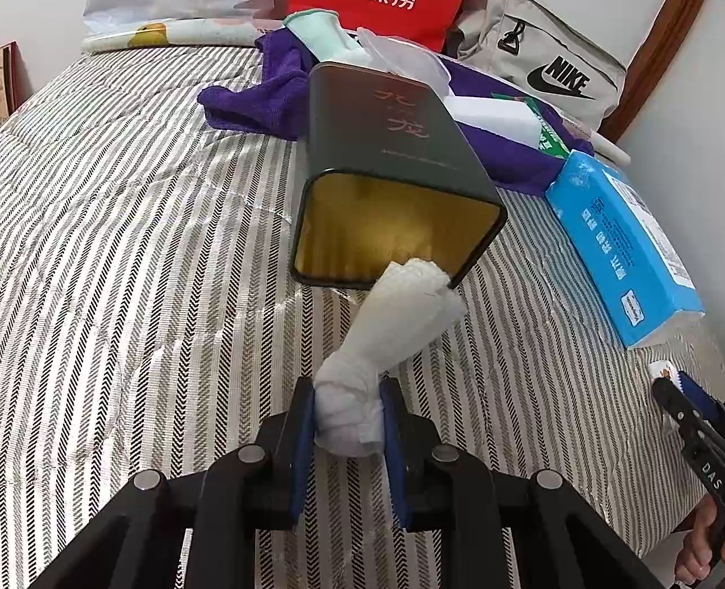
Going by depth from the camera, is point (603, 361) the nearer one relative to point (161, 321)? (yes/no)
No
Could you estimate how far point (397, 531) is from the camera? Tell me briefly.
Looks like 10.4 cm.
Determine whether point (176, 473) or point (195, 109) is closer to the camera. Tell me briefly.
That would be point (176, 473).
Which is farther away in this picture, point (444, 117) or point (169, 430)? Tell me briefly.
Point (444, 117) is the farther one.
